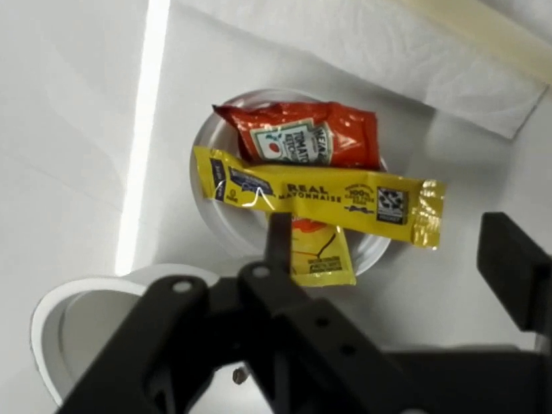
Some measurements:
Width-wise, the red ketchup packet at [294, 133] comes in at 0.024 m.
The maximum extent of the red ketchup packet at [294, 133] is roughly 0.055 m.
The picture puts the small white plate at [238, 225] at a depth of 0.227 m.
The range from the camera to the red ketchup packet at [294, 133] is 0.187 m.
